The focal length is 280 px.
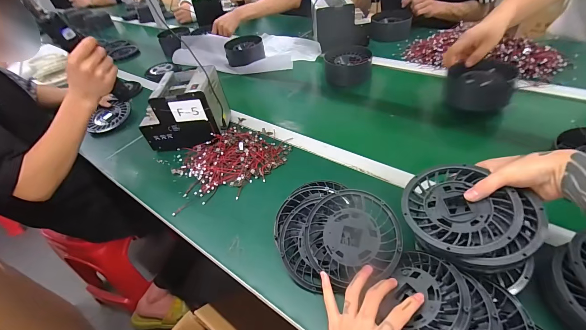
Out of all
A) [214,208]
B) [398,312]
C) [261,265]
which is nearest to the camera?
[398,312]

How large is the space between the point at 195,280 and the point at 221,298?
0.515 feet

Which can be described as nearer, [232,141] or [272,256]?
[272,256]

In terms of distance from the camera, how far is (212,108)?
2.131 feet

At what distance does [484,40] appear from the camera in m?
0.69

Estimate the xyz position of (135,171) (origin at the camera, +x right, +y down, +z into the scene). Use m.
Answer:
(-0.380, 0.016, 0.679)

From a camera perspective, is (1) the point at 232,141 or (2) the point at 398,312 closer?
(2) the point at 398,312

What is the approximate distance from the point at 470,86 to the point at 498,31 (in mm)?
163

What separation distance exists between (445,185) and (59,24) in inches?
29.71

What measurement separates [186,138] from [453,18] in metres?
1.15

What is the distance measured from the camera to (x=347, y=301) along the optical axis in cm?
34.9

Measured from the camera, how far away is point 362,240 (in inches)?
15.62

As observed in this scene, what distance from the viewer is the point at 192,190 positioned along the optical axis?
0.60 m

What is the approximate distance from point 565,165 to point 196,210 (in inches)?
22.11

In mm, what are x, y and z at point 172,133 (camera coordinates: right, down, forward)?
(-294, -78, 690)

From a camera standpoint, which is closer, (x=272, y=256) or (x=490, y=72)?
(x=272, y=256)

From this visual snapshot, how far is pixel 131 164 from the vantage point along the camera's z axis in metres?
0.69

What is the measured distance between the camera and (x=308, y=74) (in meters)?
1.06

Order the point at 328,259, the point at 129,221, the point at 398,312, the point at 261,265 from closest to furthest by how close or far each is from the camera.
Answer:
the point at 398,312 → the point at 328,259 → the point at 261,265 → the point at 129,221

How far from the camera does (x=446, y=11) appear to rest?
1.13 metres

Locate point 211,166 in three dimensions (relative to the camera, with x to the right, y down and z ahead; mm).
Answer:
(-180, 3, 621)

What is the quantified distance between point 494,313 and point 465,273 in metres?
0.05

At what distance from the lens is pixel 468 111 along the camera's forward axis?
2.229 feet
